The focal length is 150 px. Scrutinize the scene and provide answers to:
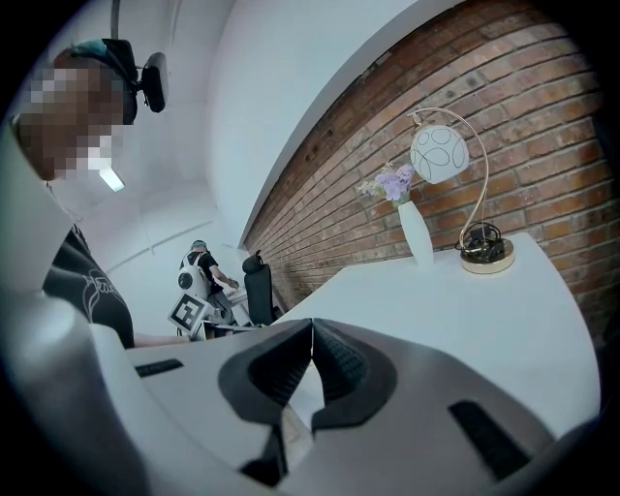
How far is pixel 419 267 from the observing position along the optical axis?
422mm

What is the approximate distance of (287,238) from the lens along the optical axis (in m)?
1.265

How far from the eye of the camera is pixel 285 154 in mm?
680

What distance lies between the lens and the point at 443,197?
367 millimetres

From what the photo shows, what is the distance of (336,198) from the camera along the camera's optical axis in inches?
27.56

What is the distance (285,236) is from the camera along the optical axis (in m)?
1.273

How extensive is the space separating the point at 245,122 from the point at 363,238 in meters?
1.053

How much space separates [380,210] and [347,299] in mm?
376

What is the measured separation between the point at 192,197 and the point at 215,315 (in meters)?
3.248

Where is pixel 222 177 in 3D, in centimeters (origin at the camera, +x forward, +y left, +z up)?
(159.2, 113.3, 87.8)

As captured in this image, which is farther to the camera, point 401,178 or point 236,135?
point 236,135

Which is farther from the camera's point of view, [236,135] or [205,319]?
[236,135]

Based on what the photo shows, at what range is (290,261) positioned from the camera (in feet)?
4.597

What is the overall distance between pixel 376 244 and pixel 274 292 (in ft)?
6.885

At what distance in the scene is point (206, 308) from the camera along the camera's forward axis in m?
0.210

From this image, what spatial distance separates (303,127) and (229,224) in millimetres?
2161

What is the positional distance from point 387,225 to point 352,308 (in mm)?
363

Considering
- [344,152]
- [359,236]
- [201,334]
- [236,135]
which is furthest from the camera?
[236,135]

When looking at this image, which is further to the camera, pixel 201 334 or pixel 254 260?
pixel 254 260

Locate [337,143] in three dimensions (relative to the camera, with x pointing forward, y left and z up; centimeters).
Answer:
(56.4, -11.5, 45.5)

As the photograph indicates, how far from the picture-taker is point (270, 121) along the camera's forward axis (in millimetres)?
594

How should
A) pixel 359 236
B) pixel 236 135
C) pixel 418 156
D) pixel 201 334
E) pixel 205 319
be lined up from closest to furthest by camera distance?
pixel 201 334 < pixel 205 319 < pixel 418 156 < pixel 359 236 < pixel 236 135

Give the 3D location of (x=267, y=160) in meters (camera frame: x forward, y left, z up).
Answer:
(0.745, 0.249, 0.493)
